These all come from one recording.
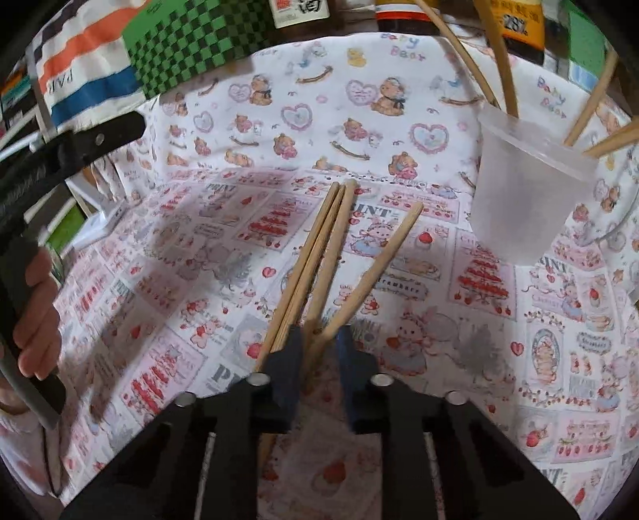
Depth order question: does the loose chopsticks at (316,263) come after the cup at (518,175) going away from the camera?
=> Yes.
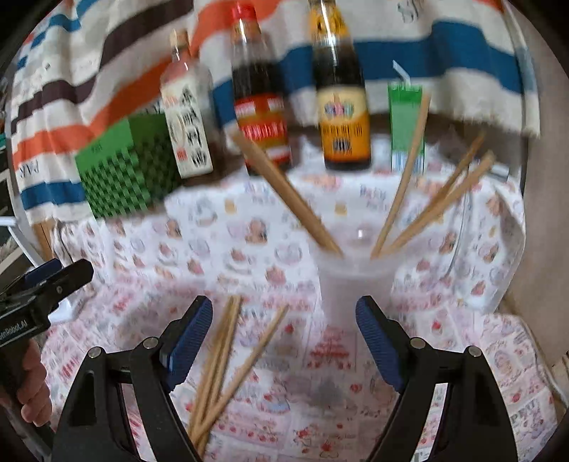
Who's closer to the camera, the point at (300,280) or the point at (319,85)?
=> The point at (319,85).
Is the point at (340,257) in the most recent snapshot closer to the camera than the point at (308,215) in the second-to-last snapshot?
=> Yes.
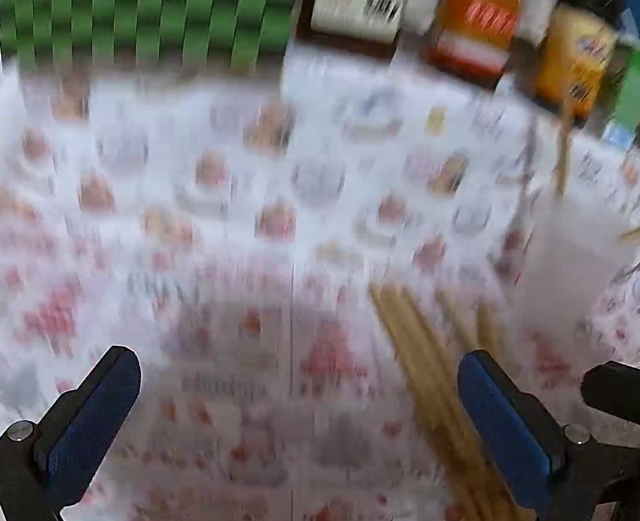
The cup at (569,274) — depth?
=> Approximately 23.7 centimetres.
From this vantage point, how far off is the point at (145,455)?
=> Approximately 14.7 centimetres.
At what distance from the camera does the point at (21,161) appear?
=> Approximately 19.9 centimetres.
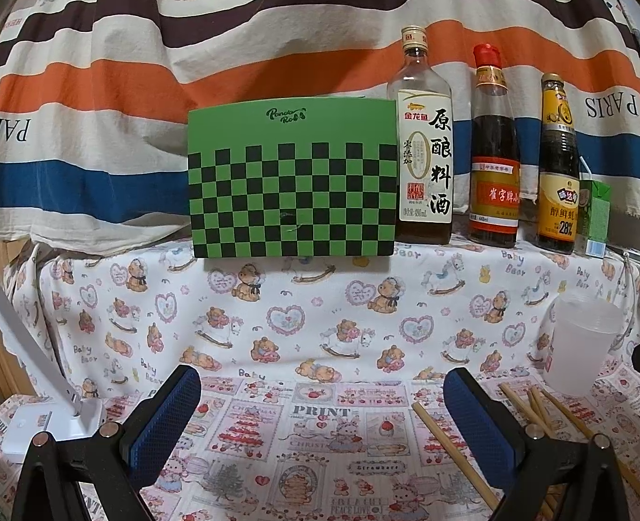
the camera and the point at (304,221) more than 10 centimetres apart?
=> Yes.
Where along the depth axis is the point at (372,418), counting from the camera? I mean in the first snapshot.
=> Approximately 6.5 centimetres.
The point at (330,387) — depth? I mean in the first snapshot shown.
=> Approximately 11.8 centimetres.
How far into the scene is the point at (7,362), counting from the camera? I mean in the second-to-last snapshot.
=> Approximately 15.6 centimetres.
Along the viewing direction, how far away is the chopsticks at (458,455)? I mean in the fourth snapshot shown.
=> Approximately 17.4 centimetres.
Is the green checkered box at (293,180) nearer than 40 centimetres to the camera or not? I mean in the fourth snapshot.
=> Yes.
